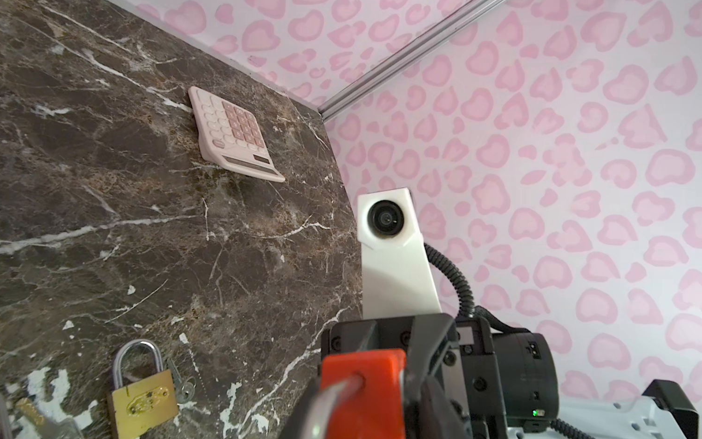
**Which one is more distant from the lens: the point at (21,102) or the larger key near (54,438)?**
The point at (21,102)

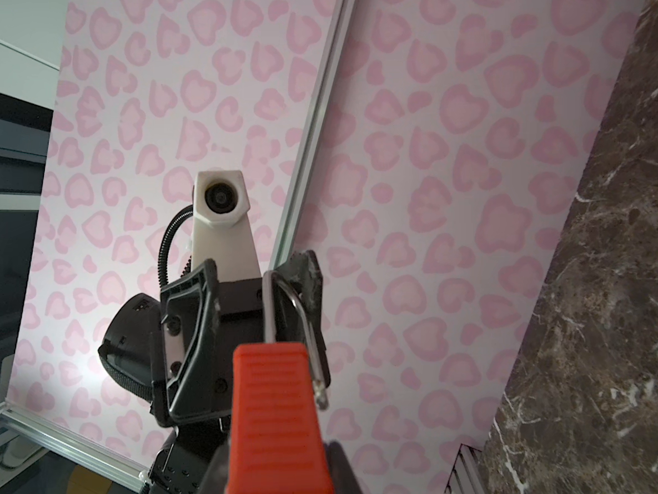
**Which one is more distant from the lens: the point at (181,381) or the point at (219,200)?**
The point at (219,200)

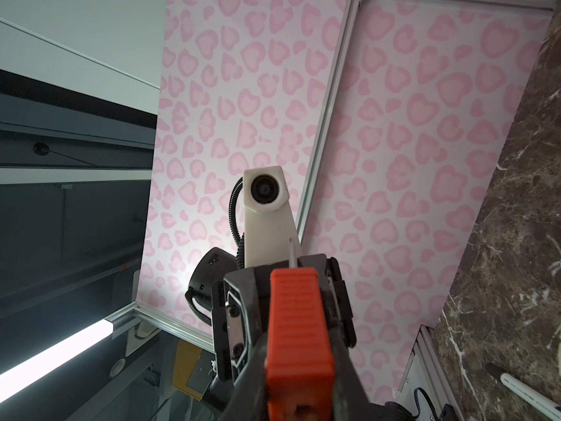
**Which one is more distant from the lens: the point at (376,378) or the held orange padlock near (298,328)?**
The point at (376,378)

